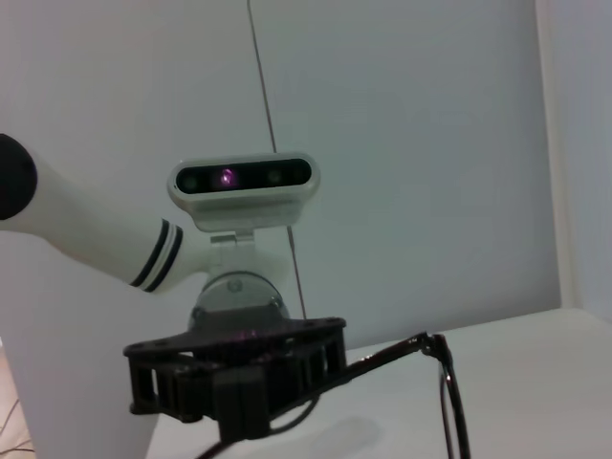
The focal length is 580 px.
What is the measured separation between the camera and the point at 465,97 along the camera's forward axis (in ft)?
2.473

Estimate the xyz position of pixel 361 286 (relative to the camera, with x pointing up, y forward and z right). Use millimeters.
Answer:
(-75, 786, 67)

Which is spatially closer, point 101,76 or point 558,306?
point 101,76

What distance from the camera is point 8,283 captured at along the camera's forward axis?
71.0cm

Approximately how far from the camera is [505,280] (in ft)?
2.717

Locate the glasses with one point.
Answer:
(448, 396)

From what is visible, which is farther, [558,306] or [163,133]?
[558,306]

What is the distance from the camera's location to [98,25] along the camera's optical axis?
66.0cm

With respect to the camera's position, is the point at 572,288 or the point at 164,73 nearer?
the point at 164,73

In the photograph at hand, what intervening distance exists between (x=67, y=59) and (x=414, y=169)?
0.440 meters

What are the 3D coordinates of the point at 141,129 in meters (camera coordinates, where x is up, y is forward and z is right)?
(0.121, 0.692, -0.204)

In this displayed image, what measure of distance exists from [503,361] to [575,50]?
1.286ft

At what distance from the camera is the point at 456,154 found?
0.770 metres

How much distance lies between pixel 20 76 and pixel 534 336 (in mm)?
708

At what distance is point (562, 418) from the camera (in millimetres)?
578

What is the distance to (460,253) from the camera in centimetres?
80.5

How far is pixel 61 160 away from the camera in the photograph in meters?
0.687

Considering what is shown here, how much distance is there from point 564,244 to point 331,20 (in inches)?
17.70
